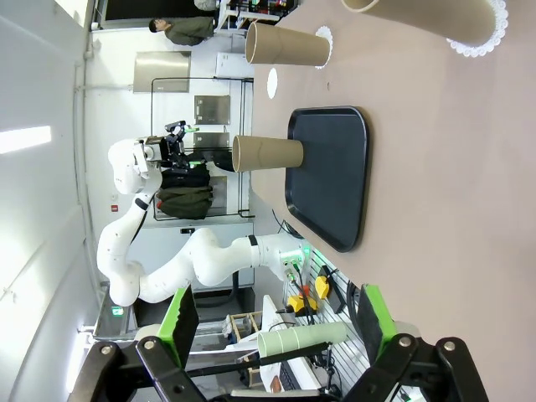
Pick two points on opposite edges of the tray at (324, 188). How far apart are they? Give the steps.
True span ≈ 26.5 cm
Opposite edges: (323, 239), (330, 107)
Apparent span = √((330 − 323)² + (239 − 107)²) = 132 px
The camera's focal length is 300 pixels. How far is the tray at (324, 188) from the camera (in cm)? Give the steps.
Distance from the camera = focal length × true span ÷ apparent span = 300 × 26.5 ÷ 132 = 60.2 cm
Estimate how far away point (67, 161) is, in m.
3.159
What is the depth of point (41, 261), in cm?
225.9
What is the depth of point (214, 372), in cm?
65.4
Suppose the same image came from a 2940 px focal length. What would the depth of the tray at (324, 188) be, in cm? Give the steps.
Distance from the camera = focal length × true span ÷ apparent span = 2940 × 26.5 ÷ 132 = 590.2 cm
